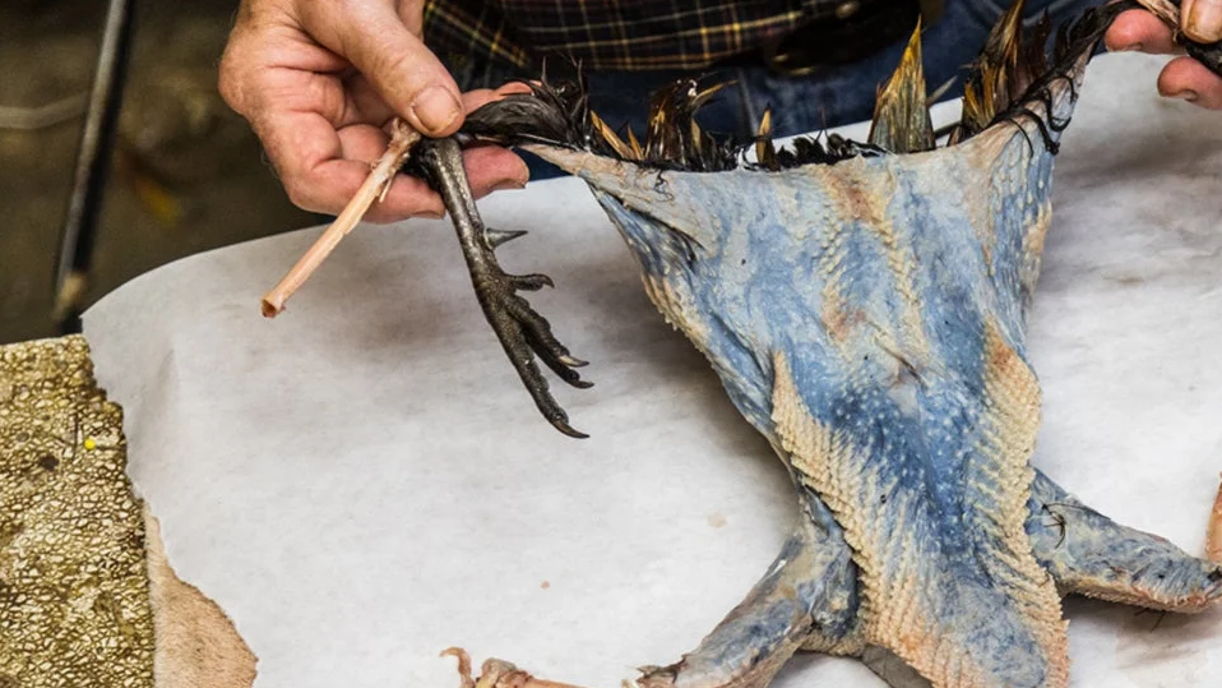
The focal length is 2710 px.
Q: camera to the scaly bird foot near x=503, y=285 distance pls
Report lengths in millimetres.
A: About 1100 mm.
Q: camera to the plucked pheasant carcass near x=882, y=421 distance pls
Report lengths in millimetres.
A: About 1116 mm.
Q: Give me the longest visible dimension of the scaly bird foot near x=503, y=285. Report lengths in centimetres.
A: About 13.5 cm.
